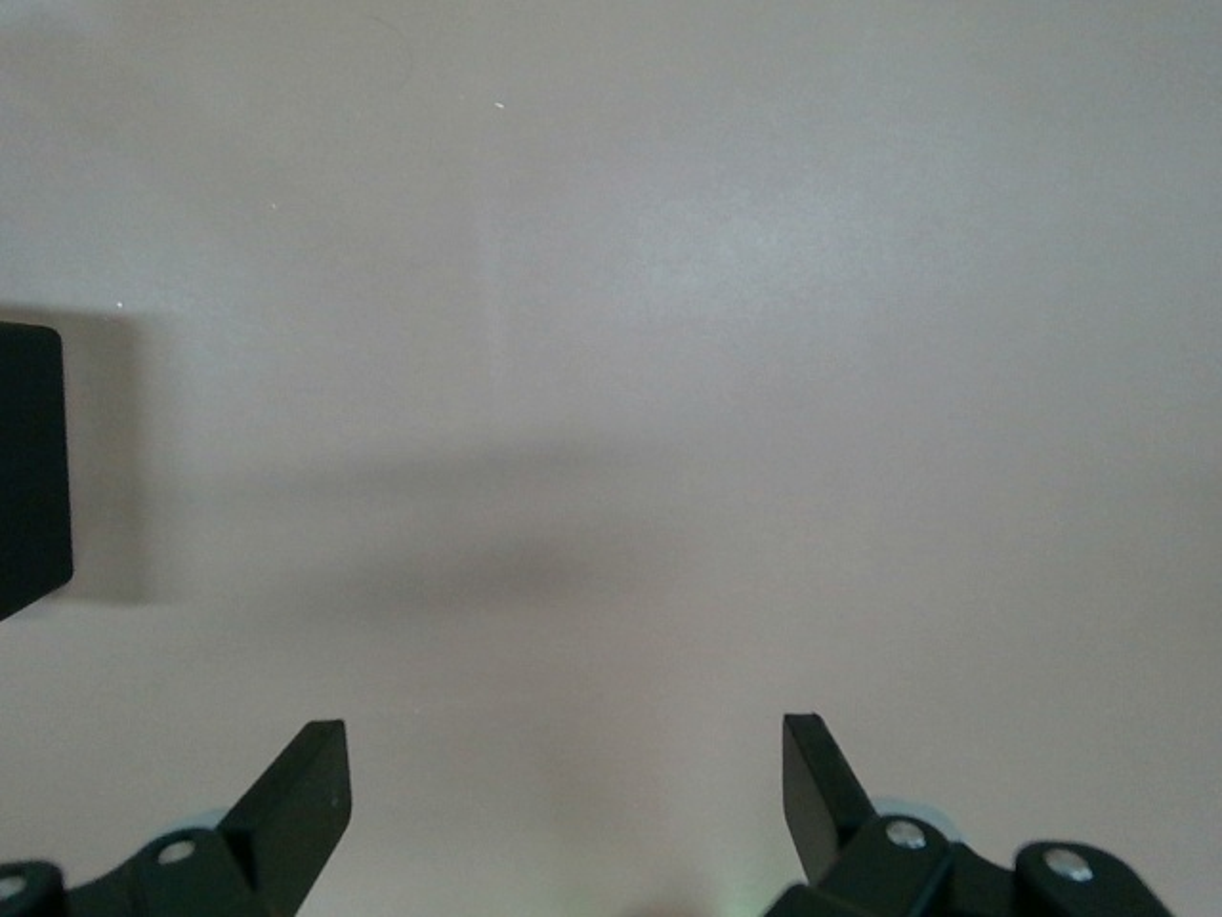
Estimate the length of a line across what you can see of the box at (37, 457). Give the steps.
Real size: about 22.3 cm
Edges: (37, 325), (37, 600)
Size in pixels = 600 - 325 = 275 px
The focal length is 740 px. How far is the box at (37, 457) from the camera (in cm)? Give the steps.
Depth = focal length * real size / size in pixels = 740 * 22.3 / 275 = 60.0 cm
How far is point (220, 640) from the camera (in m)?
0.66
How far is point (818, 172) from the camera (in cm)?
57.9
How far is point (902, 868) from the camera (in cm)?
9.8
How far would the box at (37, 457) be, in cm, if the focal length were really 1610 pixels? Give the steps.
Depth = focal length * real size / size in pixels = 1610 * 22.3 / 275 = 130.6 cm
